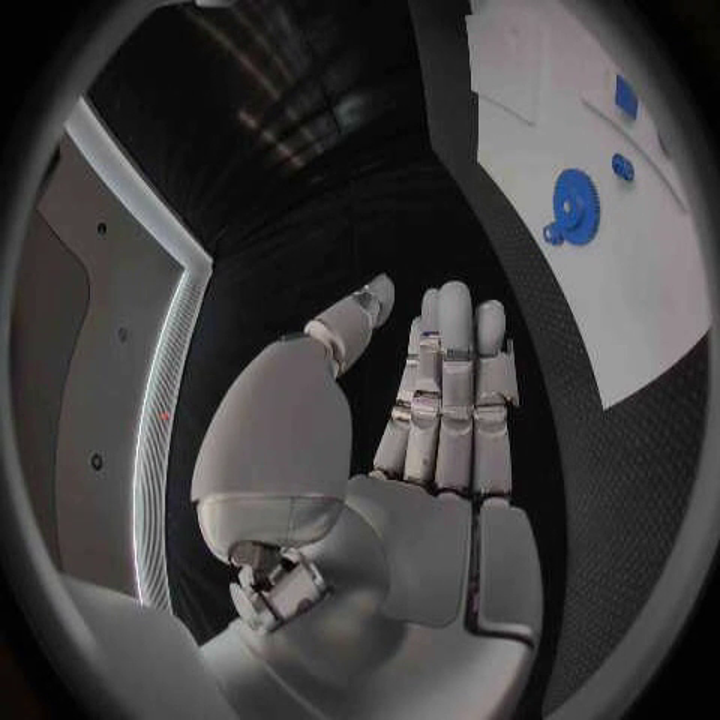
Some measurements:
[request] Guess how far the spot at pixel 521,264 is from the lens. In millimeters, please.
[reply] Its depth is about 248 millimeters.
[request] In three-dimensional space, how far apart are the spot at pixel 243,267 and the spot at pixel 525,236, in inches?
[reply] Best guess: 53.8 inches.
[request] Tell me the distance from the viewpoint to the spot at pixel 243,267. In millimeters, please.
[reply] Looks like 1103 millimeters.
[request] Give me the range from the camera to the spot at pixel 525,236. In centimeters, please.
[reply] I'd say 21.3 centimeters.
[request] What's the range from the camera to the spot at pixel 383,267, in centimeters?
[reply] Its depth is about 76.9 centimeters.
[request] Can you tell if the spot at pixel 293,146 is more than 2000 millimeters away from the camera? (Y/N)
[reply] N
